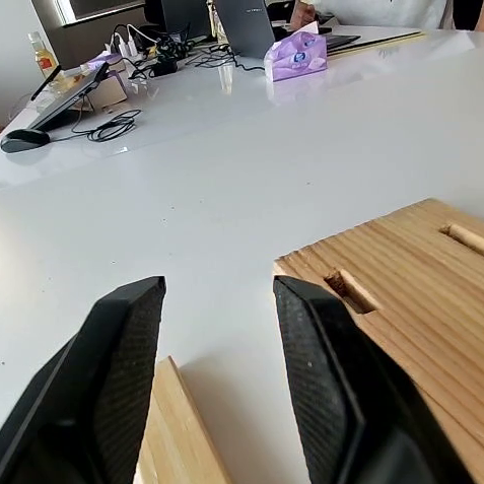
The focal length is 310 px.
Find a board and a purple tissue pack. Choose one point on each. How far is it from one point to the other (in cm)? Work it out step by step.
Board: pixel (426, 276), depth: about 17.8 cm
Purple tissue pack: pixel (295, 56), depth: about 63.3 cm
Difference across the image: about 43.5 cm
Depth difference = 63.3 - 17.8 = 45.5 cm
Total distance = sqrt(difference across the image^2 + depth difference^2) = sqrt(43.5^2 + 45.5^2) = 62.9 cm
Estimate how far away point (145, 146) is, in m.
0.52
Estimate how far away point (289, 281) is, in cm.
9.0
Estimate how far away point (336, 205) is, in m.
0.29
